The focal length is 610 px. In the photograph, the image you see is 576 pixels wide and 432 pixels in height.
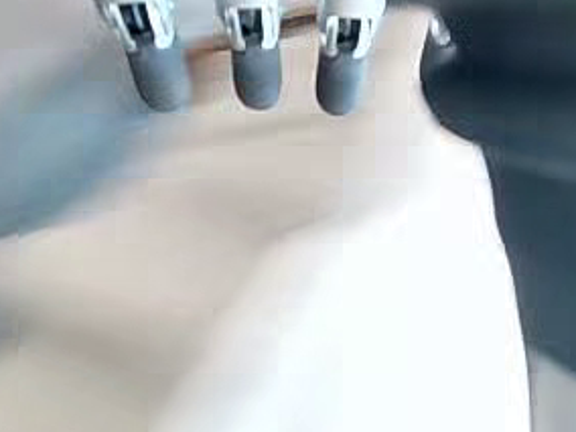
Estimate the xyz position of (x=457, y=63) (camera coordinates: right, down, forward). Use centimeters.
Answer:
(2.2, -2.0, 7.8)

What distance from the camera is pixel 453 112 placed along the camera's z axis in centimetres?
7.8

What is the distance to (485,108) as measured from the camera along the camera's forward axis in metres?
0.075

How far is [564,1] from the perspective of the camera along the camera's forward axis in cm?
6.1

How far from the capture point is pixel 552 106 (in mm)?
70

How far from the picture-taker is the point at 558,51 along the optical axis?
68mm

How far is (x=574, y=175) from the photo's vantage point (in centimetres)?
7.5

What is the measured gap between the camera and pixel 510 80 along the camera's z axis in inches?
2.89

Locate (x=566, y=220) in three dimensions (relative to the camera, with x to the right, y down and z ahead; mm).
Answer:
(37, 0, 82)

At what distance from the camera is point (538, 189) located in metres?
0.083

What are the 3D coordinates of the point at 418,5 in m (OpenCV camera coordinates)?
(0.017, -0.027, 0.076)

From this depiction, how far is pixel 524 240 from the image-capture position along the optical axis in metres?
0.090
